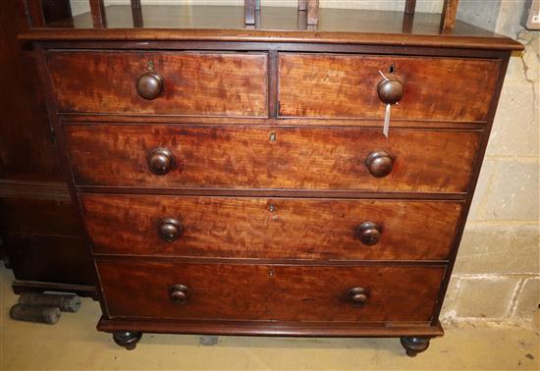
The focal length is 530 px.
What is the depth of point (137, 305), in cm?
157.7
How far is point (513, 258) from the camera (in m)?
1.718
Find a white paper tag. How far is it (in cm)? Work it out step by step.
Pixel: (386, 113)
Edges: (381, 71), (387, 137)
Size in the image = √((387 − 381)² + (137 − 71)²) = 66 px
True size ≈ 16.0 cm
Depth = focal length × true size ÷ size in the image = 530 × 16.0 ÷ 66 = 128.5 cm
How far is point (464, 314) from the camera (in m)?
1.829
